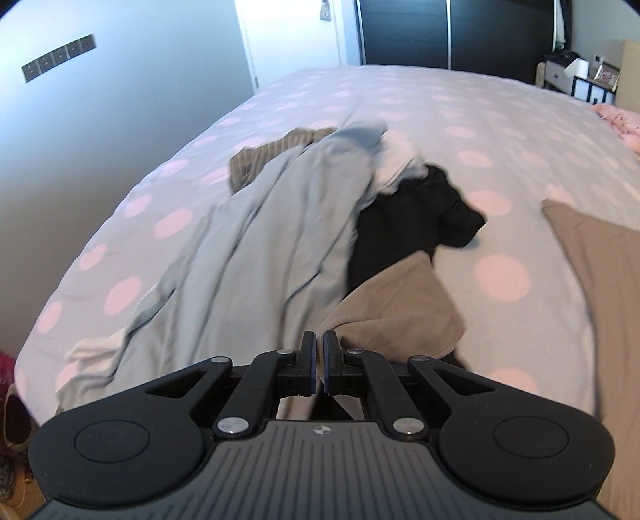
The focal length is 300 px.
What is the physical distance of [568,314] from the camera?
0.258 m

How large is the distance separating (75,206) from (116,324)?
1144mm

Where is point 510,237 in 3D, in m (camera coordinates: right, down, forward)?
(0.257, -0.040, 0.350)

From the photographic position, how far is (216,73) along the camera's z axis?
1.774 metres

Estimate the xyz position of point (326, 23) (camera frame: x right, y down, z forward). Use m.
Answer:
(0.028, -1.912, 1.771)

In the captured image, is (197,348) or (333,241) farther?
(333,241)

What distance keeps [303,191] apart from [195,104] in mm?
1913

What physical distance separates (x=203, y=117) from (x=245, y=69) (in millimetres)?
759

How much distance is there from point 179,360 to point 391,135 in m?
0.594

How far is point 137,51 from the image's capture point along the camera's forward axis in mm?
1071

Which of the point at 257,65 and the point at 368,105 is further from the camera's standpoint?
the point at 257,65

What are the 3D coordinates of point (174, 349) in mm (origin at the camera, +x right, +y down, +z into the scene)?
(-129, 73, 231)

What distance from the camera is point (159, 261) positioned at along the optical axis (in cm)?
40.6

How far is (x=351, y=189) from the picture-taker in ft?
0.953

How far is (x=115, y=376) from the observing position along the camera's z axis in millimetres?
231

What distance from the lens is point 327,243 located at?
0.867ft

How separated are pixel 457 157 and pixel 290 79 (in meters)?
1.009

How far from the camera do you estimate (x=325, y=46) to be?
6.328 feet

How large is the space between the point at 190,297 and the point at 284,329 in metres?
0.095

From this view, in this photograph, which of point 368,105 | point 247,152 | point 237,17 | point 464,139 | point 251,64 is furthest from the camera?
point 251,64

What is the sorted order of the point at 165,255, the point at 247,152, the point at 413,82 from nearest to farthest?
the point at 165,255, the point at 247,152, the point at 413,82

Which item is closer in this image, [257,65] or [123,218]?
[123,218]

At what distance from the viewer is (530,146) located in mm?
551
